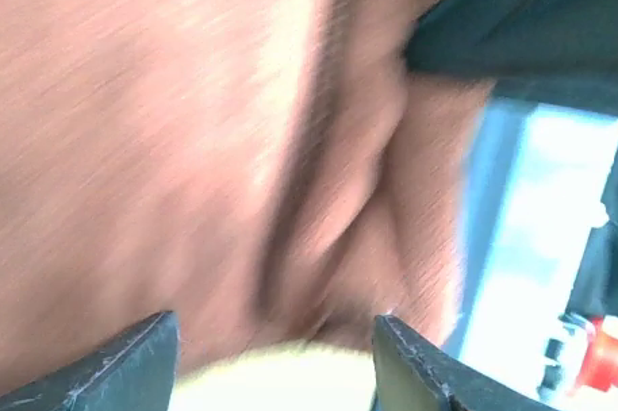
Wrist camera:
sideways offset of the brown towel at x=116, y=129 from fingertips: 3.4 centimeters to the left
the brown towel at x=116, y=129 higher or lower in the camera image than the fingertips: higher
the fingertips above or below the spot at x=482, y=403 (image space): above
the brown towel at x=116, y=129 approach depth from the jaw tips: 1.8 centimeters
